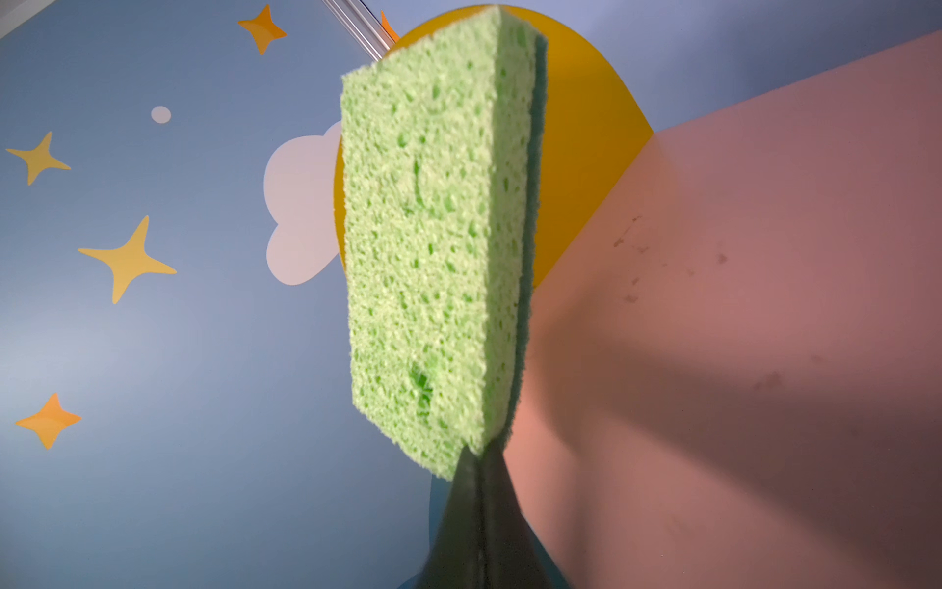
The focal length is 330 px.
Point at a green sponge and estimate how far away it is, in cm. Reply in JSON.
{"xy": [443, 107], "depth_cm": 7.6}
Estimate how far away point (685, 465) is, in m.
0.080
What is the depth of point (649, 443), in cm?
8.9
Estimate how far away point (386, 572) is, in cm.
59.7
